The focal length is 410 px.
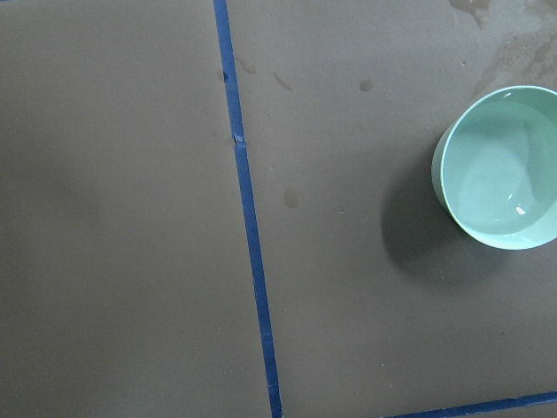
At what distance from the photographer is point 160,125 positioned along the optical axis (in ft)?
1.067

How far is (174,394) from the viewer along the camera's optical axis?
347mm

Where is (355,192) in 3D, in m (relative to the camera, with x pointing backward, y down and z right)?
(-0.338, -0.013, 0.063)

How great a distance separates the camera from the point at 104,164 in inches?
12.85

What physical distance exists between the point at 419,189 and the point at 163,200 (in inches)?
8.23

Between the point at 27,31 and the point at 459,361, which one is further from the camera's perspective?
the point at 459,361

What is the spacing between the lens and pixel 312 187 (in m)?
0.336

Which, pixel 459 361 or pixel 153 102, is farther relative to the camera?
pixel 459 361

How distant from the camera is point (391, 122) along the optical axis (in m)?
0.333

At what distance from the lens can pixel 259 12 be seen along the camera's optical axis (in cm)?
32.0

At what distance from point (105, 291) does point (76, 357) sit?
0.061 m

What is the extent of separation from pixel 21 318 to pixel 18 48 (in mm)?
214

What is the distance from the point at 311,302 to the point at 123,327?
157mm

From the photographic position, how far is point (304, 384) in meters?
0.352

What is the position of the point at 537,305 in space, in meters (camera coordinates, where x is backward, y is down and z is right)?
(-0.352, 0.083, 0.222)

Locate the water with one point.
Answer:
(508, 169)

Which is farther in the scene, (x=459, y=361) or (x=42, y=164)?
(x=459, y=361)

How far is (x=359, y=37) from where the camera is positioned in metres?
0.325
